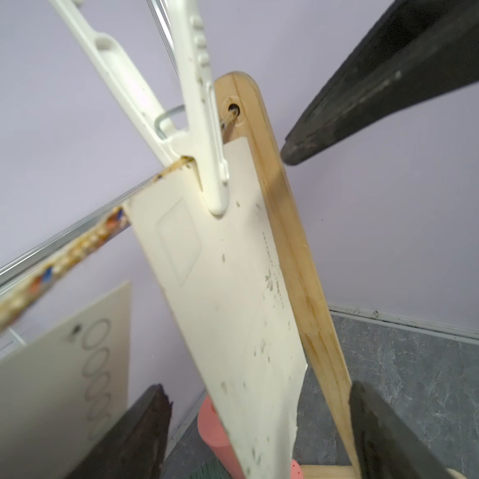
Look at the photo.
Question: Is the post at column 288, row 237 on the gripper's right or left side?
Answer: right

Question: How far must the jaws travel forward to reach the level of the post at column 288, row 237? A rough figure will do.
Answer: 3 inches

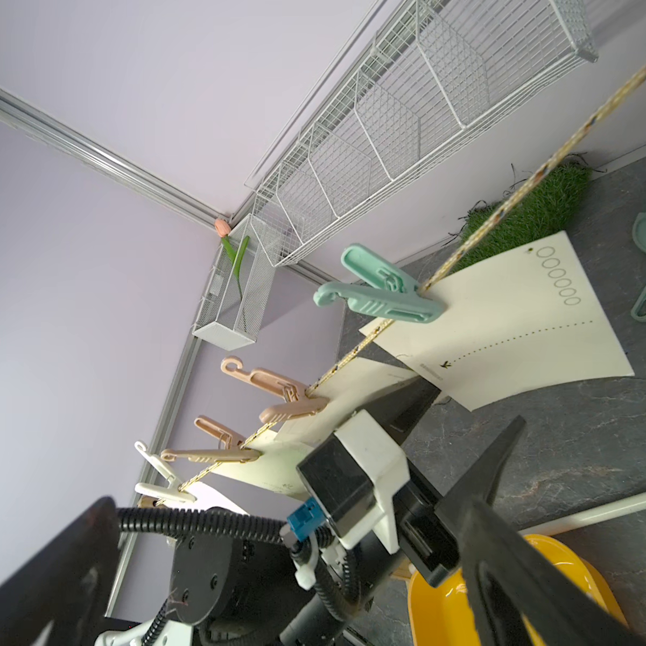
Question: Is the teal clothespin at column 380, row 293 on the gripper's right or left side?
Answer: right

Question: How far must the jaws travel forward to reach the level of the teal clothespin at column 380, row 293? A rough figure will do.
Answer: 4 inches

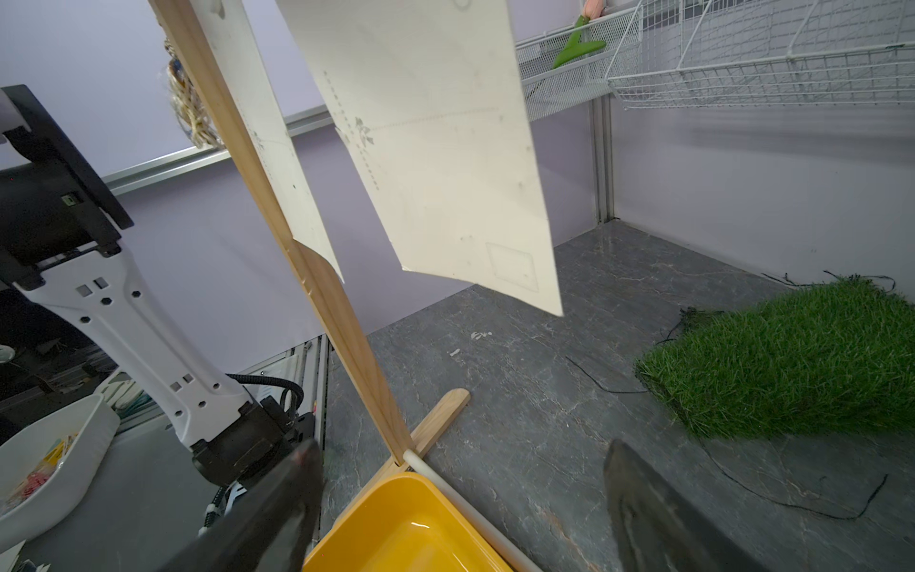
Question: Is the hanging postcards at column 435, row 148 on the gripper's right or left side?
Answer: left

